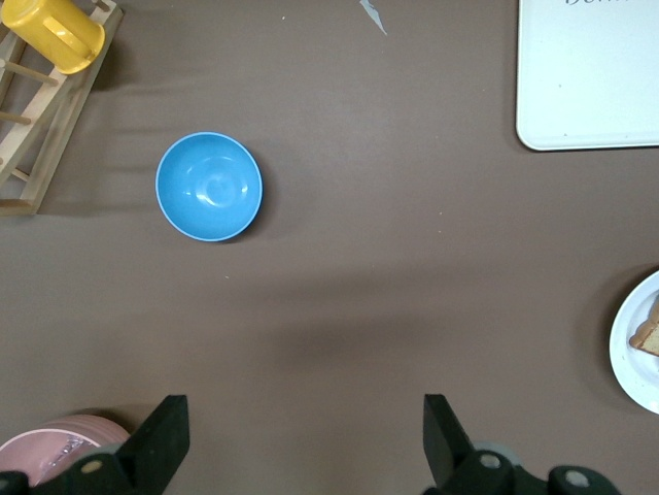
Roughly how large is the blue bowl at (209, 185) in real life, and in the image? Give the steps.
True size ≈ 13.6 cm
Opposite edges: (209, 132), (209, 240)
Size in pixels = 240 - 132 = 108 px
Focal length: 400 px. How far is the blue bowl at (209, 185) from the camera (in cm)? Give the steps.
Distance = focal length × true size / size in pixels = 400 × 13.6 / 108 = 50.4 cm
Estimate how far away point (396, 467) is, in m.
0.59
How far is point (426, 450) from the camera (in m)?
0.14
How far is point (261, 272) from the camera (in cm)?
55.7
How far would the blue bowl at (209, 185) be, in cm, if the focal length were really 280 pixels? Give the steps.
Distance = focal length × true size / size in pixels = 280 × 13.6 / 108 = 35.3 cm
